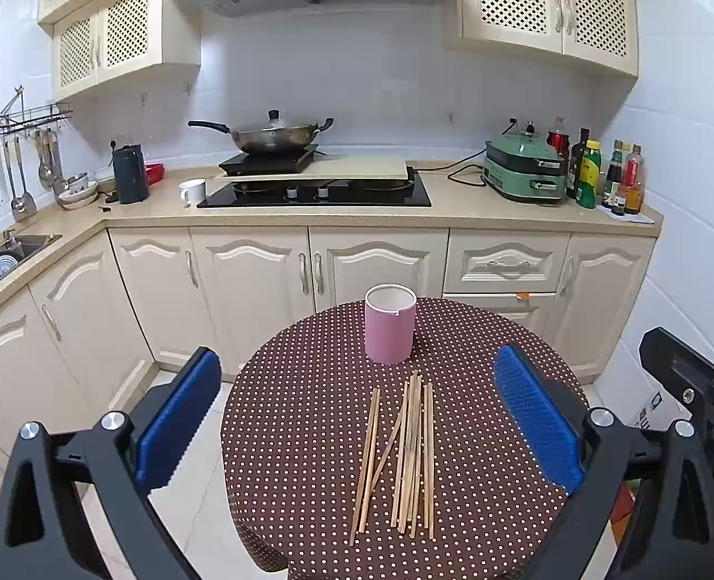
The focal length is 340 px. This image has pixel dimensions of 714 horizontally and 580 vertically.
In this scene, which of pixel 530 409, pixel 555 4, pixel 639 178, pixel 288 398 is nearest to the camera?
pixel 530 409

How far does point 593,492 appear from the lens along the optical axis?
49 millimetres

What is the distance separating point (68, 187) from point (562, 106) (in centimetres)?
225.4

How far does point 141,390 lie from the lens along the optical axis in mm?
1234

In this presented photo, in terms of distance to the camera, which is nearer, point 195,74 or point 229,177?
point 229,177

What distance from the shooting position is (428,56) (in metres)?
1.113

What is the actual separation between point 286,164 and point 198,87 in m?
0.752

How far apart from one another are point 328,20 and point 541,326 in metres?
1.430

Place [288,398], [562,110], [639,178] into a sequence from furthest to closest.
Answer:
[562,110]
[639,178]
[288,398]

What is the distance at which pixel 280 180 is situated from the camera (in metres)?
1.026

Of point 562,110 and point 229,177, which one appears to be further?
point 562,110

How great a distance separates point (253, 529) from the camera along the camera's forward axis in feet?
1.053

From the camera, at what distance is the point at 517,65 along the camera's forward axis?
107.9 cm

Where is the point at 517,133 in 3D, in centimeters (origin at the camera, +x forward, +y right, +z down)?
(111.4, 61.9, -58.4)

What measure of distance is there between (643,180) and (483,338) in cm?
99.8

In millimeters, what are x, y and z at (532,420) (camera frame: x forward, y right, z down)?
(88, 52, 40)

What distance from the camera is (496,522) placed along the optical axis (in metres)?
0.306

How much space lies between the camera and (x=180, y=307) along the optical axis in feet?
3.820

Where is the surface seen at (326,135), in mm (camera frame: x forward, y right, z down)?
(1327, -127, -643)

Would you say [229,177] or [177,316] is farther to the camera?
[177,316]

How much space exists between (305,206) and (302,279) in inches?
8.71

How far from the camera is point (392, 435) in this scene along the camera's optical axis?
42.7cm

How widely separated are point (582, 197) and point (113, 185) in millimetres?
1975
